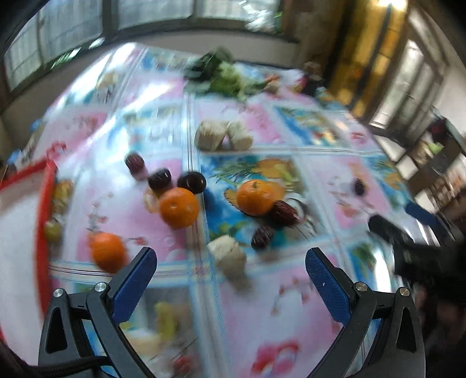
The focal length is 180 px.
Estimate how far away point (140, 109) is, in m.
0.27
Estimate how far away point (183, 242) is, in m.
0.16
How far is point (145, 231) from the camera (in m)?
0.16
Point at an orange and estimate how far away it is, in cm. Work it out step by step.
Pixel: (178, 205)
Edge pixels: (172, 188), (185, 227)
Size in the image = √((185 - 172)² + (227 - 188)²) = 41 px
Physical size ≈ 3.6 cm
Distance = focal length × physical size / size in the image = 180 × 3.6 / 41 = 15.8 cm
